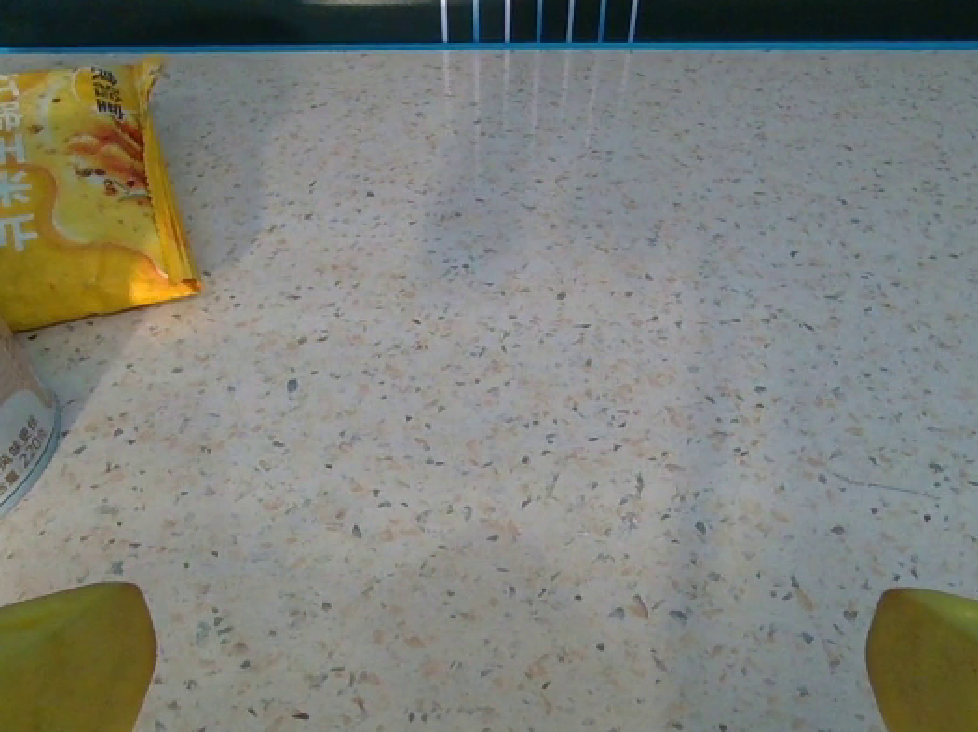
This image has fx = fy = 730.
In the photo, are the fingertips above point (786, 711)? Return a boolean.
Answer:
True.
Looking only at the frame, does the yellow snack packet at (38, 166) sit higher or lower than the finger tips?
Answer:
Higher.
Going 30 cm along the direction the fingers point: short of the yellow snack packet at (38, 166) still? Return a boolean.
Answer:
False
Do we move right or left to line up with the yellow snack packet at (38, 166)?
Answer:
Left.
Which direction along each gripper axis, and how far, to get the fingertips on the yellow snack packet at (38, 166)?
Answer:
Left 16.0 cm / up 2.1 cm / forward 17.8 cm.
